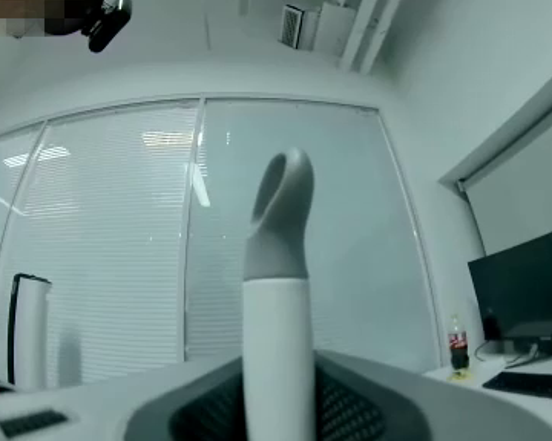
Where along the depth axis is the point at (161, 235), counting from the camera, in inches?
38.4 inches

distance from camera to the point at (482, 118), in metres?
0.841 metres

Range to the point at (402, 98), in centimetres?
148.1 centimetres

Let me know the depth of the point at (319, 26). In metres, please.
1.429 metres

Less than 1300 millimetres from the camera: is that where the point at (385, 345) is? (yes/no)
Yes

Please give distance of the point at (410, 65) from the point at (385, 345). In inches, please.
70.8 inches

